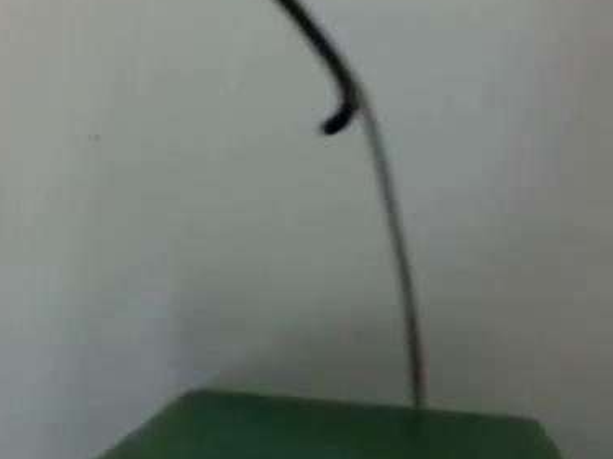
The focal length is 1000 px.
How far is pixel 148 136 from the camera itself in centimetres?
15.2

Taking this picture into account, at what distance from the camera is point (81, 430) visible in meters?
0.152

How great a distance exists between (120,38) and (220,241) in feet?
0.112

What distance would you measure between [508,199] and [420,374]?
28mm

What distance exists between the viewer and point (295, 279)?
0.149 m

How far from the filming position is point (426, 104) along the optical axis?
148mm

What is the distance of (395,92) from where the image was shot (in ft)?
0.487

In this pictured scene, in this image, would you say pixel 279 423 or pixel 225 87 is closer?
pixel 279 423

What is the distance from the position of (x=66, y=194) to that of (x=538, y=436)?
3.07 inches

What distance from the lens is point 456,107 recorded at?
0.147 m

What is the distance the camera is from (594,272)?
5.70 inches

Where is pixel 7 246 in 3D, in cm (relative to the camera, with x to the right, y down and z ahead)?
(-4.7, 0.3, 15.4)

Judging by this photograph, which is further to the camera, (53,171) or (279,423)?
(53,171)

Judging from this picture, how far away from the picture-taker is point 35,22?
154 mm

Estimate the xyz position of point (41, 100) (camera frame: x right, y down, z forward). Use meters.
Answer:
(-0.041, -0.020, 0.154)

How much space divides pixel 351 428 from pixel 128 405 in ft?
0.129

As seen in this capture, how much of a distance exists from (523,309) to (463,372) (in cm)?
1.3

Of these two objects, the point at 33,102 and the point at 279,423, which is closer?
the point at 279,423

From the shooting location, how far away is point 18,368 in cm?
15.3

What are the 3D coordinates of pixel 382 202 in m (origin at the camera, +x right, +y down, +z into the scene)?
(0.011, -0.004, 0.148)
